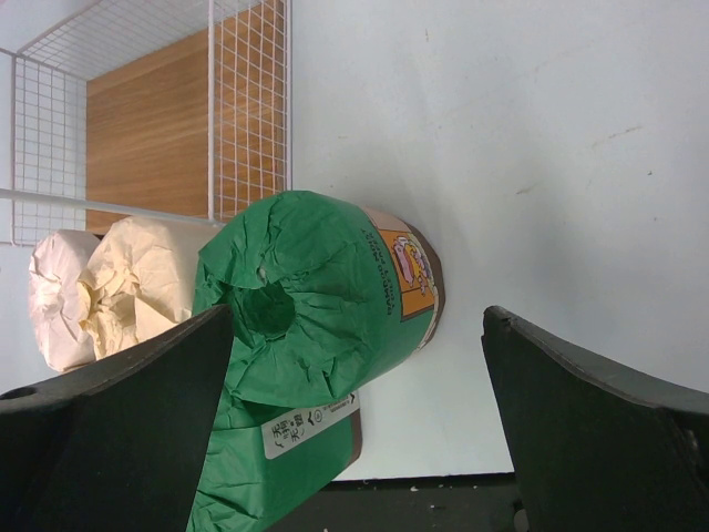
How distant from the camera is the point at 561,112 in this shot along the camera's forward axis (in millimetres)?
249

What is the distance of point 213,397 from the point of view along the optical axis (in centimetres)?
13.0

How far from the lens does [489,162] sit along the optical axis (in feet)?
0.885

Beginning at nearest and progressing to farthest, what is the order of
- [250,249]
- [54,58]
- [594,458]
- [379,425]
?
[594,458], [250,249], [379,425], [54,58]

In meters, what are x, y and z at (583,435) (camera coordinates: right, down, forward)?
(0.043, 0.032, 0.082)

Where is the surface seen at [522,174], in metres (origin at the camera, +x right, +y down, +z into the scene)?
(0.098, -0.057, 0.260)

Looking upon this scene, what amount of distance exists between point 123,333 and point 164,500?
0.209 metres

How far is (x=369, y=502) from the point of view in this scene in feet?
1.028

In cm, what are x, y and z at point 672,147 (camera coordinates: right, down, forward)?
(16.3, -6.3, 22.2)

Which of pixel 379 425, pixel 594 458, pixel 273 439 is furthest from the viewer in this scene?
pixel 379 425

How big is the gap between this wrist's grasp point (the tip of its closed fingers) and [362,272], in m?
0.044

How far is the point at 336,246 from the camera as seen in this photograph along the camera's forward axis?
0.626ft

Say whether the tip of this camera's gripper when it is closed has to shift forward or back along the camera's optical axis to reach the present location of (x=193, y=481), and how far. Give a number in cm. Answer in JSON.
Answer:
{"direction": "back", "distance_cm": 3.4}

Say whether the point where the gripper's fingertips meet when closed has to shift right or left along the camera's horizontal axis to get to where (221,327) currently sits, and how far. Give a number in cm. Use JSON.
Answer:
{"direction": "left", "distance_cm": 4.3}

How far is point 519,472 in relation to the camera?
117 mm

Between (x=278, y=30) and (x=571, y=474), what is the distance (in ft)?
1.224

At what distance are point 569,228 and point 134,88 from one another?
1.459ft

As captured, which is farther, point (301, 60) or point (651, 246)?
point (301, 60)

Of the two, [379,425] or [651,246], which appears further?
[379,425]

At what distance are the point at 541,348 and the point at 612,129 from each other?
0.625ft

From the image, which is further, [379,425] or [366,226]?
[379,425]

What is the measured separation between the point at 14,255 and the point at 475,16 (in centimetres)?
67.2

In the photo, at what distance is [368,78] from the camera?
0.315 m

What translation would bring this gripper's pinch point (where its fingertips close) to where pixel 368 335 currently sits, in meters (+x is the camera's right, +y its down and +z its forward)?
(0.005, 0.012, 0.040)

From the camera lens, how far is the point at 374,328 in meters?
0.191

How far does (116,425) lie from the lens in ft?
0.260

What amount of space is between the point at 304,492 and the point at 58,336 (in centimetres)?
22.0
